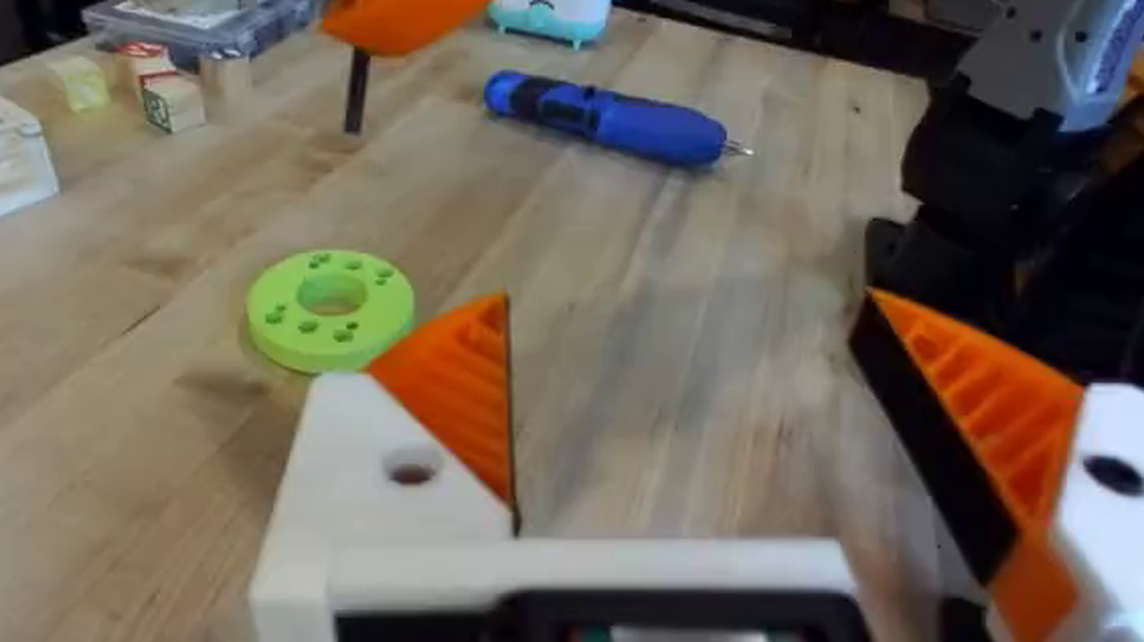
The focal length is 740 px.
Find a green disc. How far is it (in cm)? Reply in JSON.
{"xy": [329, 300], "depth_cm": 41.7}
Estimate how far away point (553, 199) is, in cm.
54.4
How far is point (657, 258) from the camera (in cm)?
50.0
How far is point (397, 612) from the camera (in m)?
0.102
